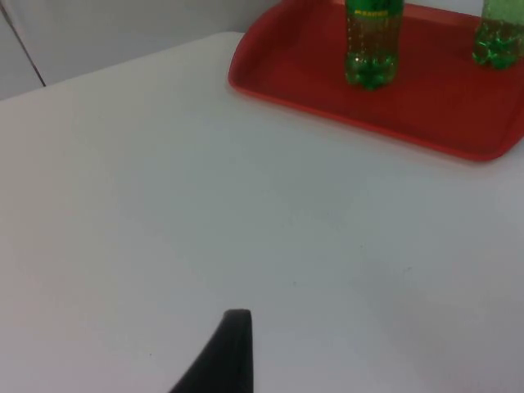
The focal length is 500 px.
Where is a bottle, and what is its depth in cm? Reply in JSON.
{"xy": [373, 20], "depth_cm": 55.1}
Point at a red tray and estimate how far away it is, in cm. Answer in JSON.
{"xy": [446, 104], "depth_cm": 58.8}
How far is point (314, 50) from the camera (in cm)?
68.9
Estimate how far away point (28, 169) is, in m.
0.600
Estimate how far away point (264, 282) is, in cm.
46.2
